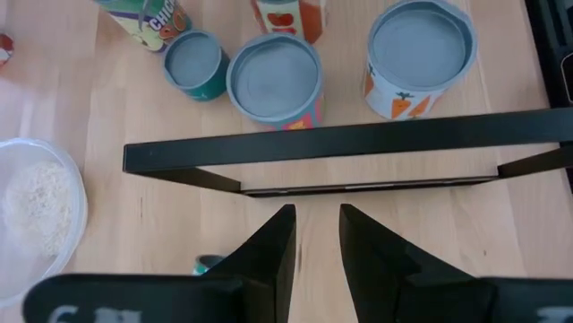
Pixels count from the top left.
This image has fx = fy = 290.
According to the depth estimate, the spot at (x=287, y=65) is 20.3 centimeters from the camera.
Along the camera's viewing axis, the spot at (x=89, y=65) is 35.0 centimeters out.
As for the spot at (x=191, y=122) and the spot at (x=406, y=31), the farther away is the spot at (x=191, y=122).
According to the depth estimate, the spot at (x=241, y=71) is 20.3 centimeters from the camera.
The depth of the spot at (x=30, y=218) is 31.0 centimeters.
